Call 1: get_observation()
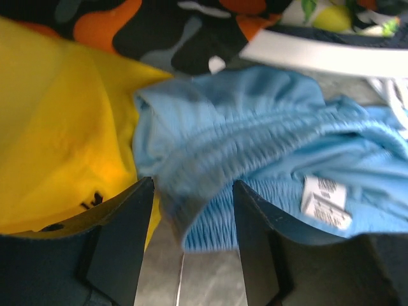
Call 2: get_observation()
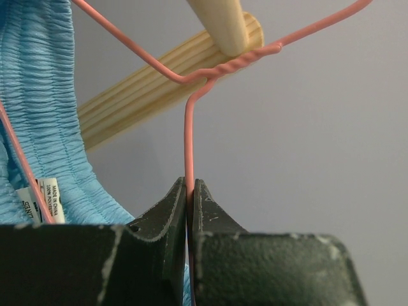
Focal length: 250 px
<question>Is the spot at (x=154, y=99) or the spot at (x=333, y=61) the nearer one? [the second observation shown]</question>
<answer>The spot at (x=154, y=99)</answer>
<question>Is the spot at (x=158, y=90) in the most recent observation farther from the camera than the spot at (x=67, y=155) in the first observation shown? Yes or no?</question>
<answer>Yes</answer>
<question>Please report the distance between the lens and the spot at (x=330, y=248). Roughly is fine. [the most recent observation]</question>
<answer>33 millimetres</answer>
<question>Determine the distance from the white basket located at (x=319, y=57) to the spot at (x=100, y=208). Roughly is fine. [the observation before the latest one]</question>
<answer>111 millimetres</answer>
